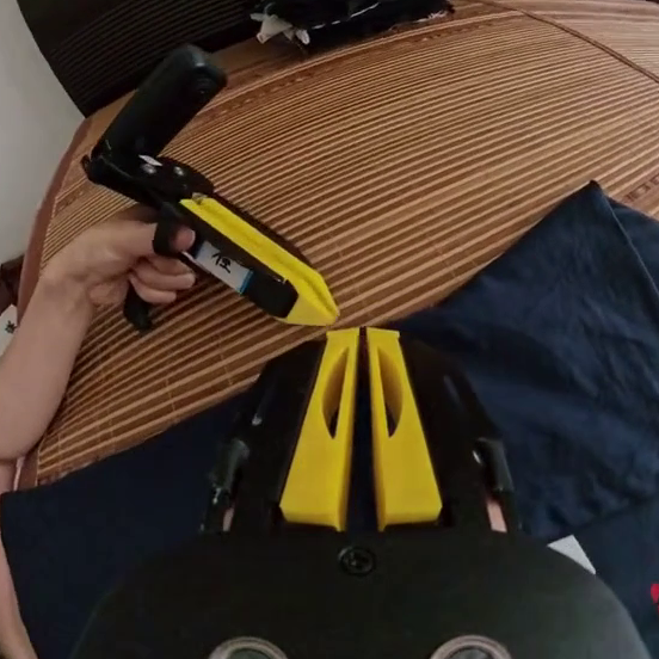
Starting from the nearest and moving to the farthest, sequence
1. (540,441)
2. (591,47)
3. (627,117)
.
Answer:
(540,441) < (627,117) < (591,47)

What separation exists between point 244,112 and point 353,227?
31.6 centimetres

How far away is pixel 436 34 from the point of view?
17.58 inches

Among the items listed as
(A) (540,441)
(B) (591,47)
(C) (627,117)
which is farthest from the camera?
(B) (591,47)

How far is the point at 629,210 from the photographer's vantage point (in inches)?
8.93

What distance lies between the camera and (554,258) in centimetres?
23.5

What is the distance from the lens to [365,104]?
1.253 feet

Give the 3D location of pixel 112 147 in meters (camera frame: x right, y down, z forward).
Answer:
(-0.170, -0.132, 0.203)

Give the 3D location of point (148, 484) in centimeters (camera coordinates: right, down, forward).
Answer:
(-14.9, 12.9, 24.2)

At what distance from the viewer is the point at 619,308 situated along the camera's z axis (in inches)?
8.06

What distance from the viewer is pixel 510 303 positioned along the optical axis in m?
0.233

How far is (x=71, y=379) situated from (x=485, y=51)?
74.6 centimetres

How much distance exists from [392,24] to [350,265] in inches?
23.22

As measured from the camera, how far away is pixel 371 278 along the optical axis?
0.278 metres

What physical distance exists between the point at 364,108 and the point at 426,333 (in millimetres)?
324

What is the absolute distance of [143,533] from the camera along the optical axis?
226 mm

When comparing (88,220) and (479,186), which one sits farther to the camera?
(88,220)

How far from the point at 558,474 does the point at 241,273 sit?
0.251 metres

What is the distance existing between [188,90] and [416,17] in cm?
62.4

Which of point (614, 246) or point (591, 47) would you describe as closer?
point (614, 246)

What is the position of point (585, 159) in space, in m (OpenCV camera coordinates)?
(0.279, -0.180, 0.269)

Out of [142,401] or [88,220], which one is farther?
[88,220]

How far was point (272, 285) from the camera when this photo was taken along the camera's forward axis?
223 millimetres
